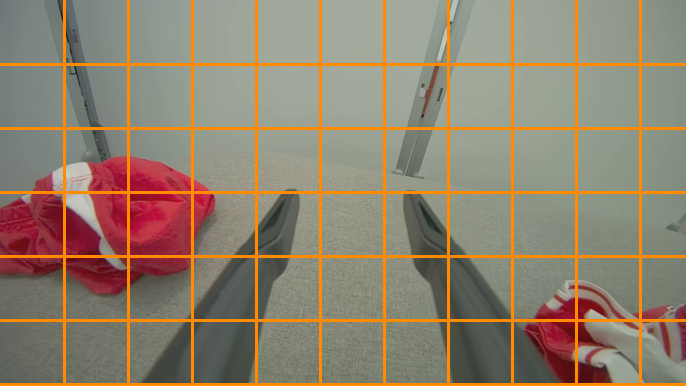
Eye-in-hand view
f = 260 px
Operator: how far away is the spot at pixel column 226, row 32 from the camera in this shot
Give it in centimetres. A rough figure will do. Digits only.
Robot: 70
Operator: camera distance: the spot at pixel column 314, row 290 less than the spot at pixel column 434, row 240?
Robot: no
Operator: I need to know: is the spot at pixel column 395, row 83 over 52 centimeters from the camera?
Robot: yes
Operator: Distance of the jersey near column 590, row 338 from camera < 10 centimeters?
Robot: no
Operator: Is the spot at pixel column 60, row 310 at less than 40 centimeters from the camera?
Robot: yes
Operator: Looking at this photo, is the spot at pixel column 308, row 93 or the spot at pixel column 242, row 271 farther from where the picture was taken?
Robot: spot at pixel column 308, row 93
